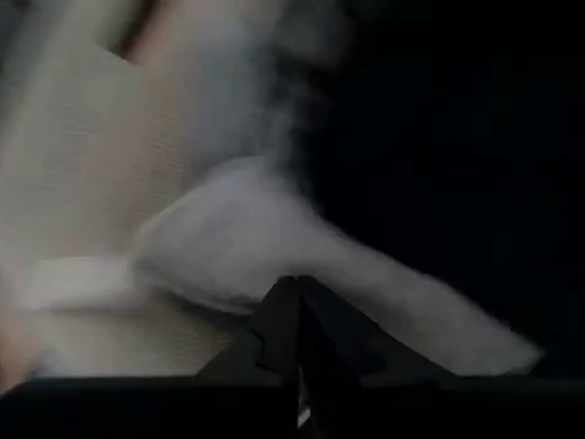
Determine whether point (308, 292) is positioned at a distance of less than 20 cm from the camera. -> Yes.
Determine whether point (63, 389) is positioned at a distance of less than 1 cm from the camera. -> No.
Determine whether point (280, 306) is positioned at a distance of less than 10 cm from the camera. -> Yes.
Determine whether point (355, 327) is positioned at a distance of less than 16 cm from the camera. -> Yes.
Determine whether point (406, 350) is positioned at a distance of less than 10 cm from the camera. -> Yes.
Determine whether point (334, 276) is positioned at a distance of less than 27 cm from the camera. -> Yes.
